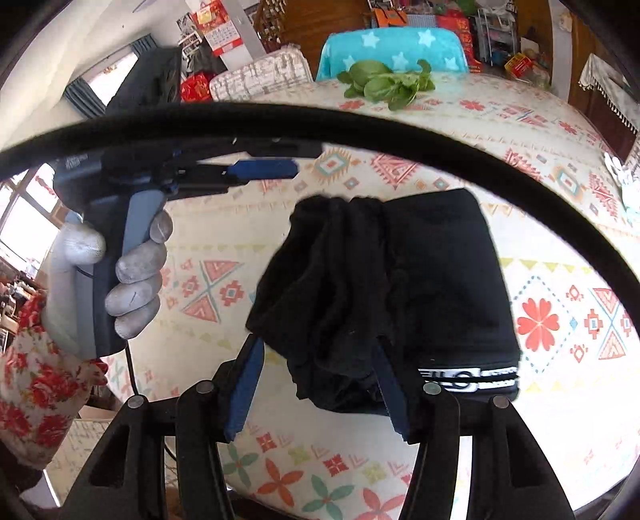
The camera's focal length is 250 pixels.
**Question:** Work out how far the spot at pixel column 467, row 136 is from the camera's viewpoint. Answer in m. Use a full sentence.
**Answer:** The camera sees the spot at pixel column 467, row 136 at a depth of 0.302 m.

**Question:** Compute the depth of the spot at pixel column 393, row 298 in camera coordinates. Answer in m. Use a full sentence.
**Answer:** The spot at pixel column 393, row 298 appears at a camera distance of 0.176 m.

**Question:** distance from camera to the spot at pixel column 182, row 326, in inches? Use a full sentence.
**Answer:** From where the picture was taken, the spot at pixel column 182, row 326 is about 12.0 in away.

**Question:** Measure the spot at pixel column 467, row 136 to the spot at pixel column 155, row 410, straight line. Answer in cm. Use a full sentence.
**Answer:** Between the spot at pixel column 467, row 136 and the spot at pixel column 155, row 410, the distance is 47.9 cm.

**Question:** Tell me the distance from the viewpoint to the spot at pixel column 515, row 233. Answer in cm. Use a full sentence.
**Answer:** The depth of the spot at pixel column 515, row 233 is 21.4 cm.

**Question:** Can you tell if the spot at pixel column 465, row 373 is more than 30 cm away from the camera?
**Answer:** no

